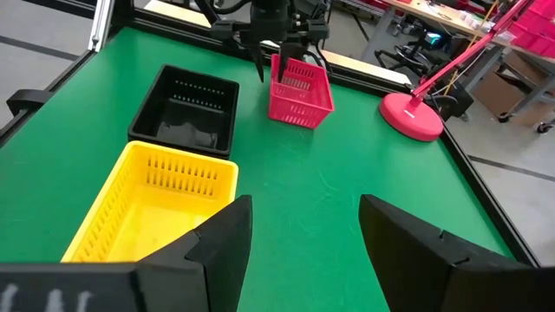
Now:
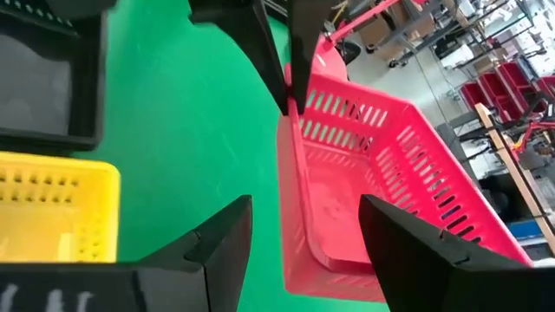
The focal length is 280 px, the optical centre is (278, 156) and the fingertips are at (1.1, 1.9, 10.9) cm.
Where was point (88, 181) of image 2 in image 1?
[222, 175]
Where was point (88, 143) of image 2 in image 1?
[223, 153]
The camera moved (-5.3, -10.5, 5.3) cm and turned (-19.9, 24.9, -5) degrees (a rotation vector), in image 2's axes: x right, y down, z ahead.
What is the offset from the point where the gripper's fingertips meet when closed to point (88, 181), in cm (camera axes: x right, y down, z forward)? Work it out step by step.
In image 1: (222, 175)
Lens distortion: small
Without the rotation = (222, 175) rotated by (19.9, -24.9, 5) degrees = (68, 54)
Parallax in y = 54 − 181 = -127 px
Pixels from centre = 54 − 156 = -102 px
Depth = (focal length × move down − pixels from centre × move ahead) / parallax = (280 × (-10.5) − (-102) × 5.3) / (-127) = (-2940 − (-540.6)) / (-127) = -2399.4 / (-127) = 18.9 cm
Right of the camera ≈ -13.0 cm
Down from the camera ≈ 1.7 cm
From the fingertips = (right, down, depth) − fingertips = (-13.0, 1.7, 18.9) − (1.1, 1.9, 10.9) = (-14.1, -0.2, 8.0) cm
If I closed now, would that point be between the fingertips? no
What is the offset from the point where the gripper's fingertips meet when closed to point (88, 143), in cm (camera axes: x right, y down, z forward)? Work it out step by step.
In image 1: (223, 153)
Lens distortion: small
Without the rotation = (223, 153) rotated by (19.9, -24.9, 5) degrees = (67, 24)
Parallax in y = 24 − 143 = -119 px
Pixels from centre = 24 − 156 = -132 px
Depth = (focal length × move down − pixels from centre × move ahead) / parallax = (280 × (-10.5) − (-132) × 5.3) / (-119) = (-2940 − (-699.6)) / (-119) = -2240.4 / (-119) = 18.8 cm
Right of the camera = (x − centre x) × depth / focal length = (88 − 278) × 18.8 / 280 = -12.8 cm
Down from the camera = (y − centre y) × depth / focal length = (143 − 156) × 18.8 / 280 = -0.9 cm
From the fingertips = (right, down, depth) − fingertips = (-12.8, -0.9, 18.8) − (1.1, 1.9, 10.9) = (-13.9, -2.8, 7.9) cm
If I closed now, would that point be between the fingertips? no
